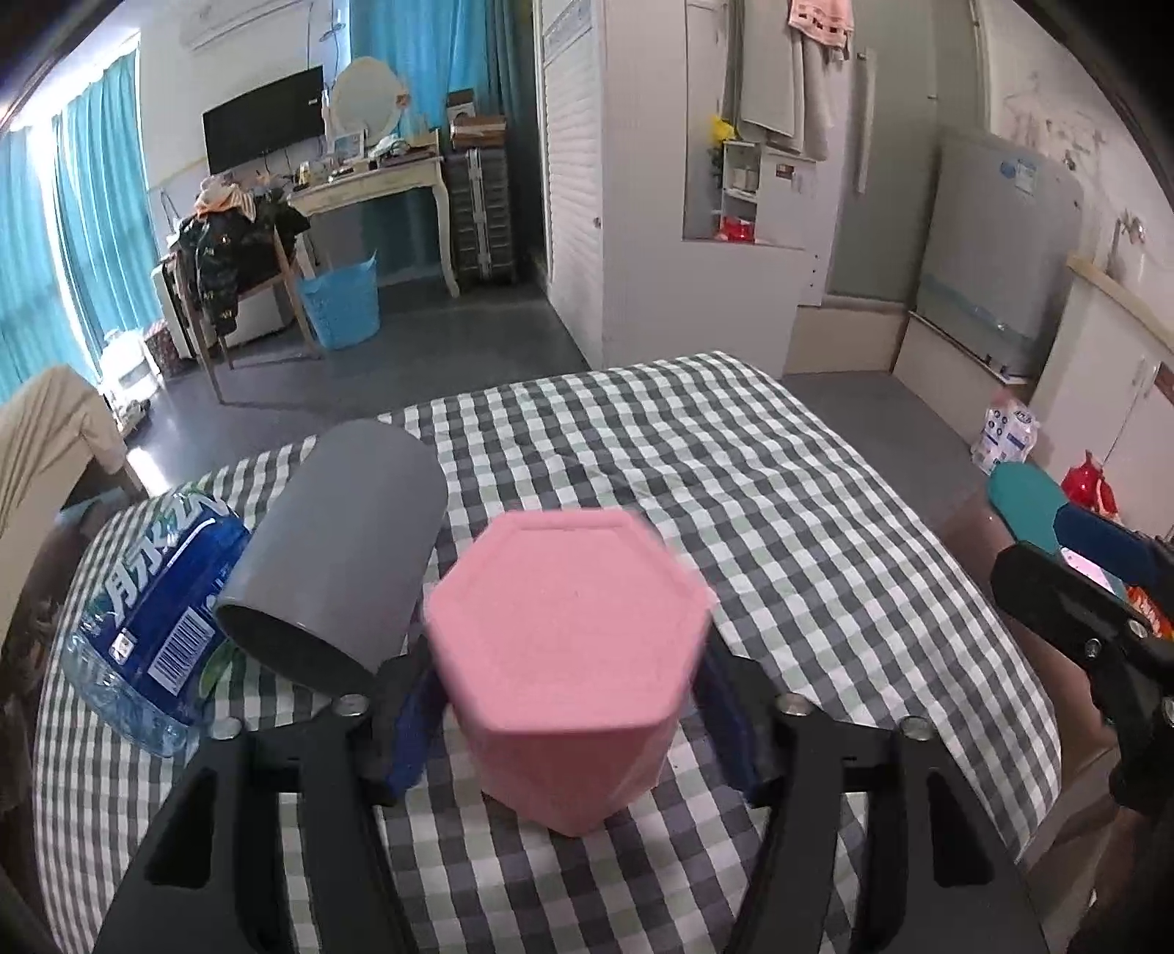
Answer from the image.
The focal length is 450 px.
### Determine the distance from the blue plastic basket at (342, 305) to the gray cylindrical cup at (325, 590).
1797 millimetres

